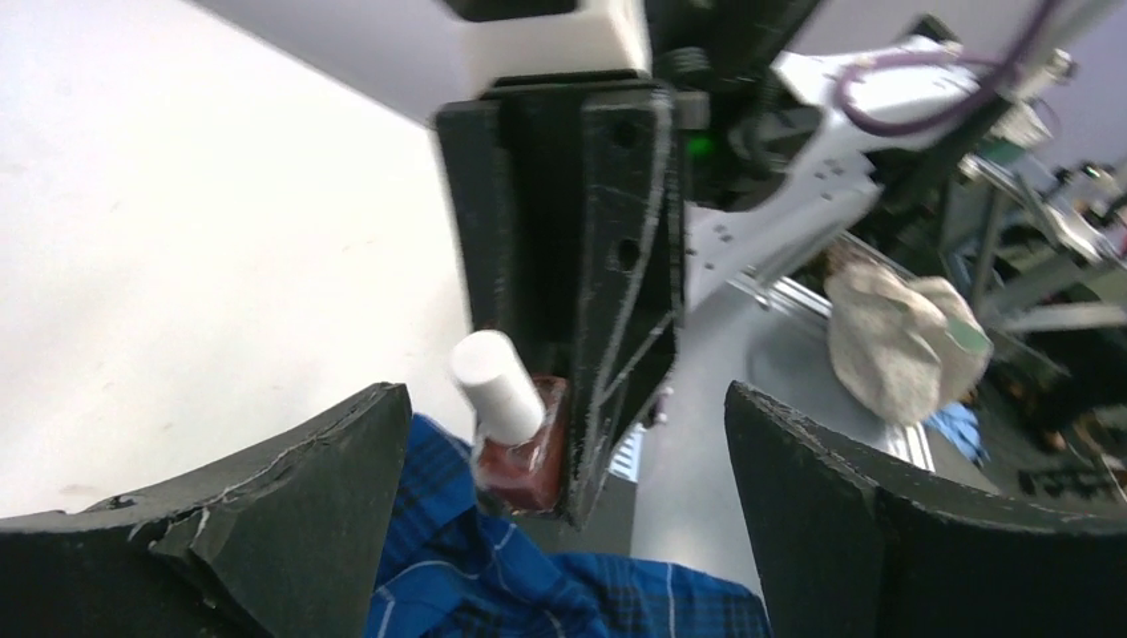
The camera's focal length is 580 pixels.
When carrying the cloth at column 909, row 342 past obstacles, does the arm need more clearance than with the white cap at column 491, row 375? yes
For someone facing the lens head-on, which arm, left or right, could reach the cloth at column 909, row 342 without crossing their body? left
When carrying the cloth at column 909, row 342 past obstacles, does the arm need less clearance than with the white cap at column 491, row 375? no
